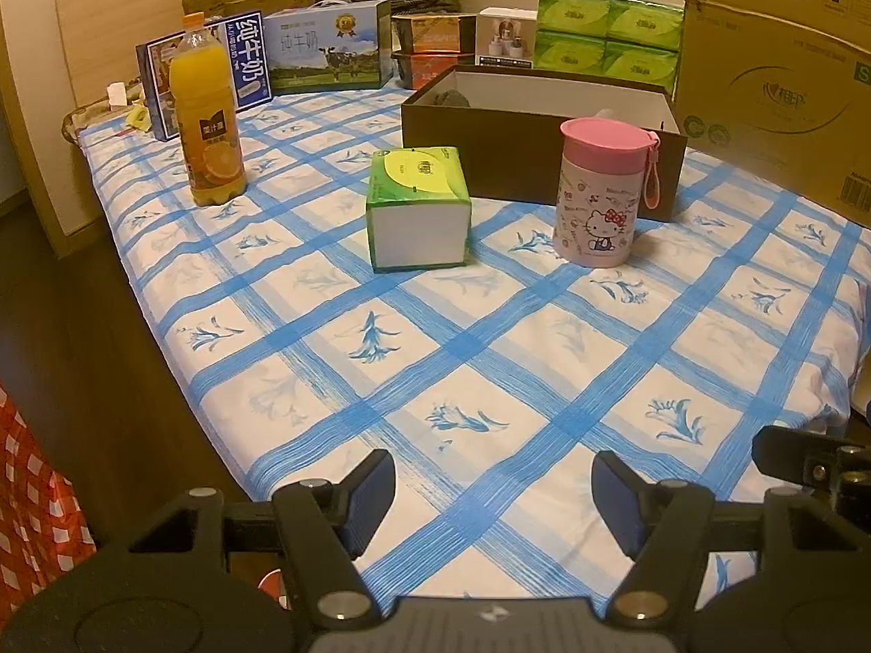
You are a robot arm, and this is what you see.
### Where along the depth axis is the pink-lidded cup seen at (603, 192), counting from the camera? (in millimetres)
466 millimetres

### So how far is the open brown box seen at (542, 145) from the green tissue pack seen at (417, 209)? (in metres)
0.191 metres

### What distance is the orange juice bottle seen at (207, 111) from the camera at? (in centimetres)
54.3 centimetres

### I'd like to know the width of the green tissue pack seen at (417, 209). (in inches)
3.9 inches

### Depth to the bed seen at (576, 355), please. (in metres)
0.423 metres

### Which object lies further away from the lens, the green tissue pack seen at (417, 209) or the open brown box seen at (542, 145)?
The open brown box

